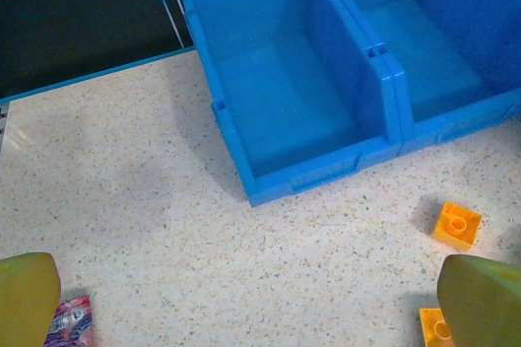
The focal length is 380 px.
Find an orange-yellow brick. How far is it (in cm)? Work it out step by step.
Pixel: (456, 225)
Endpoints: (450, 245), (465, 208)
Apparent span = √((465 − 450)² + (245 − 208)²) = 40 px
True span ≈ 3.6 cm
Depth = focal length × true span ÷ apparent span = 380 × 3.6 ÷ 40 = 34.2 cm
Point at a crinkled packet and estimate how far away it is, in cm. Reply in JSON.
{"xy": [63, 337], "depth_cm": 34.3}
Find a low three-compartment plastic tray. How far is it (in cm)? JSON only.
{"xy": [304, 174], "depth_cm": 35.6}
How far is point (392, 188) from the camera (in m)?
0.39
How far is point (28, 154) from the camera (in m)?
0.50
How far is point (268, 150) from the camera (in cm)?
43.4
